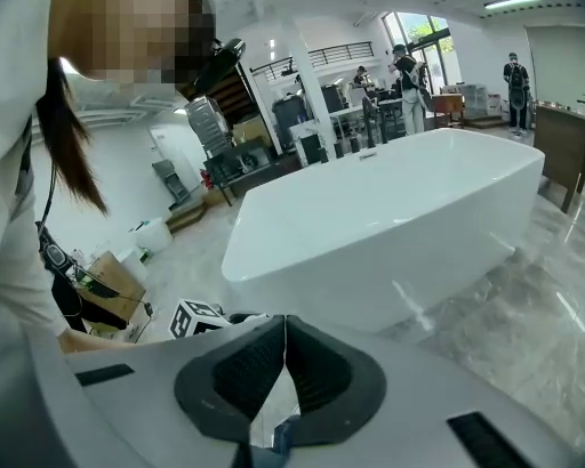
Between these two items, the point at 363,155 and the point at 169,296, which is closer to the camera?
the point at 363,155

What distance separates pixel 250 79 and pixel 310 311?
3618 mm

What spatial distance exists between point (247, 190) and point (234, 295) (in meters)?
2.425

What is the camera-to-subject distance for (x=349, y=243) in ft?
1.208

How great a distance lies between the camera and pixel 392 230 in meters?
0.363

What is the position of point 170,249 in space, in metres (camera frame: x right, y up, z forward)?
(-1.907, -0.247, 2.342)

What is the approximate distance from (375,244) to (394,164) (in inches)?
31.66

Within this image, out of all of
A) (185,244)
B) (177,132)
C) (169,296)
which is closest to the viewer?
(169,296)

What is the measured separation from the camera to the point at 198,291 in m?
1.345

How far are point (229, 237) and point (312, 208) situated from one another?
129.3 centimetres

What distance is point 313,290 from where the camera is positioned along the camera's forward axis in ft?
1.437

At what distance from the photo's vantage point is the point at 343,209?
1.019 metres

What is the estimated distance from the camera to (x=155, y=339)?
3.367ft

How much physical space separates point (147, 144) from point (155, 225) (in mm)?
2445

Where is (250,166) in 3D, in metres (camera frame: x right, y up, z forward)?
(-0.787, 1.297, 3.078)

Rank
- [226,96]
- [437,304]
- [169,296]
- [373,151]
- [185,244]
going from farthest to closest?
[226,96], [185,244], [169,296], [373,151], [437,304]

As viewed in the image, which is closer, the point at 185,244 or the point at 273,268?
the point at 273,268

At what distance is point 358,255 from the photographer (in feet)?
1.274

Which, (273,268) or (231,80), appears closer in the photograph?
(273,268)

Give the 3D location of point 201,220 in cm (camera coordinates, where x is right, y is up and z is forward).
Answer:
(-162.7, 23.5, 284.4)

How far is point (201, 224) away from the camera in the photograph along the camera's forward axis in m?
2.697

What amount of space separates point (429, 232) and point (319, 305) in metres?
0.363

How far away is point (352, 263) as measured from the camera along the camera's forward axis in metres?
0.401
